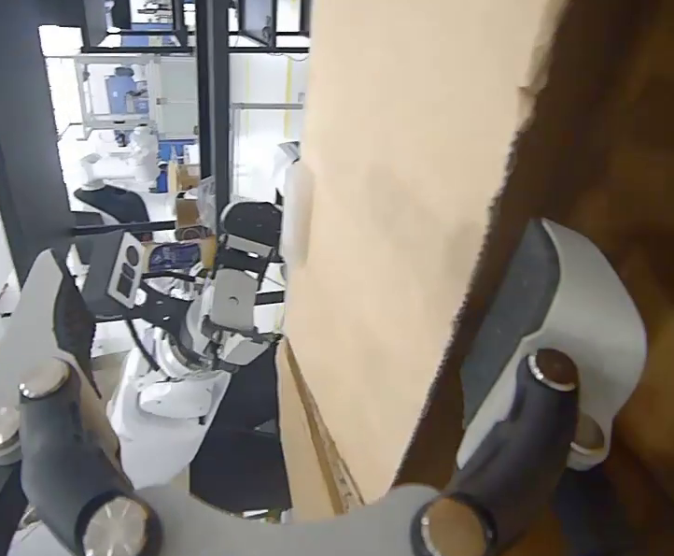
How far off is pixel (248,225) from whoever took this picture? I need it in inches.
14.6 inches
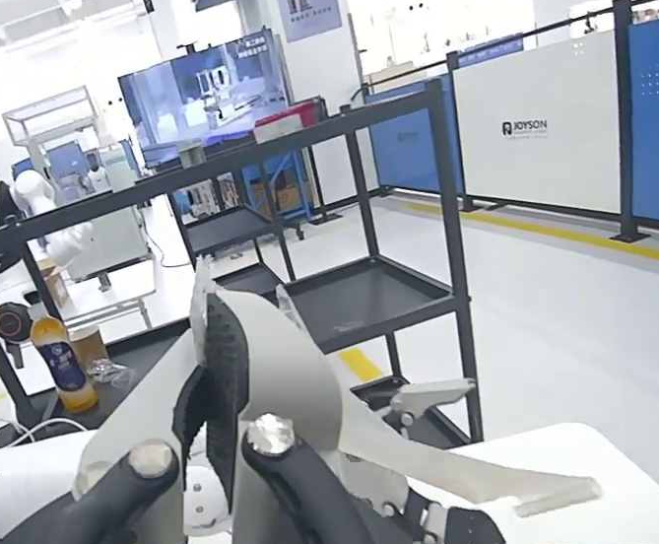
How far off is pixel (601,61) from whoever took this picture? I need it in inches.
93.6 inches
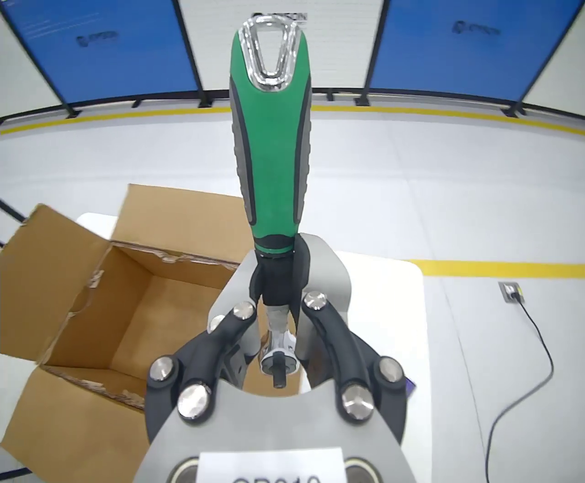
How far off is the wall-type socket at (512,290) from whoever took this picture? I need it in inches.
43.0 inches
